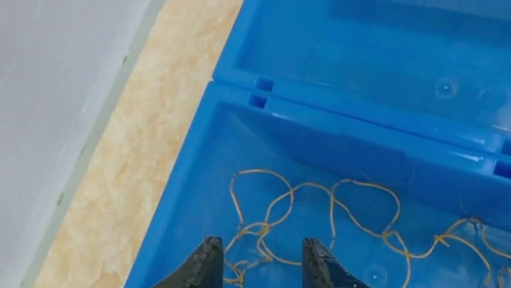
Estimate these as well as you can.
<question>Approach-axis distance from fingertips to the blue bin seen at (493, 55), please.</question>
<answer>0.198 metres</answer>
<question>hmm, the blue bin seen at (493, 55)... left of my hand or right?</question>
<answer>right</answer>
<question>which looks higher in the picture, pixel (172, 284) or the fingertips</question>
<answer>the fingertips</answer>
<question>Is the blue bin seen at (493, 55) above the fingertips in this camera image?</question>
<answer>yes</answer>
